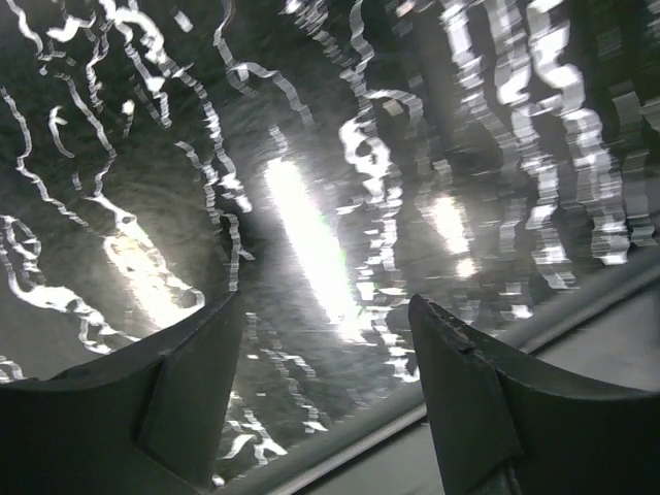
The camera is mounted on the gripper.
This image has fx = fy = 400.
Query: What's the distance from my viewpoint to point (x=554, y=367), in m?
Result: 0.085 m.
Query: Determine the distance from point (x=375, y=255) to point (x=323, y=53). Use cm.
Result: Looks like 14.0 cm.
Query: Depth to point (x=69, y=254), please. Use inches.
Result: The camera is 9.3 in from point (x=69, y=254).
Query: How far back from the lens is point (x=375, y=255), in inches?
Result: I'd say 11.5 in.
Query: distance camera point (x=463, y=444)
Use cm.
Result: Point (x=463, y=444) sits about 9.3 cm away.
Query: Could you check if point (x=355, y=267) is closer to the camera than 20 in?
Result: Yes.
